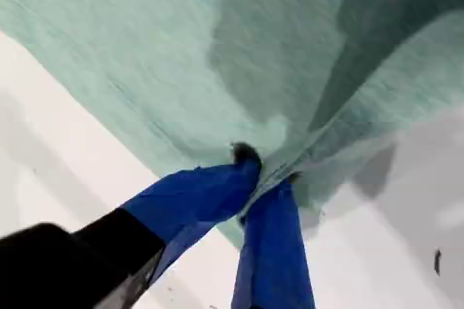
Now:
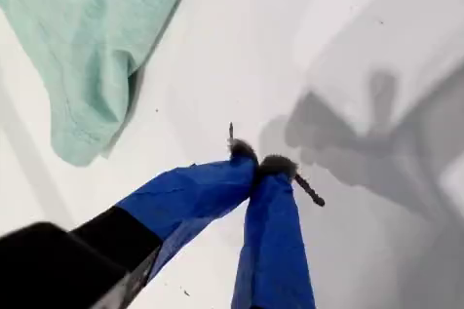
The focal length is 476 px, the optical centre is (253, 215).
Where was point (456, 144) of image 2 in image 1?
out of view
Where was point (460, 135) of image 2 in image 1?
out of view
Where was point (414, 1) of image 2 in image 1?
out of view
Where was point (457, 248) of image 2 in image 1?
out of view
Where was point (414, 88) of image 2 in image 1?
out of view
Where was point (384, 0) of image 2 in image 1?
out of view
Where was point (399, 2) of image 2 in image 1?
out of view
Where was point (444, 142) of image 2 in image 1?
out of view
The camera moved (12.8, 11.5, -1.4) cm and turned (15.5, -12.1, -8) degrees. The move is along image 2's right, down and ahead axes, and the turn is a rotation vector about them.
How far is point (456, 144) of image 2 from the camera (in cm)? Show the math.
Match in image 1: out of view, so can't triangulate
Estimated depth ≈ 16.5 cm
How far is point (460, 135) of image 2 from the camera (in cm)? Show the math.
Match in image 1: out of view, so can't triangulate
Estimated depth ≈ 16.4 cm
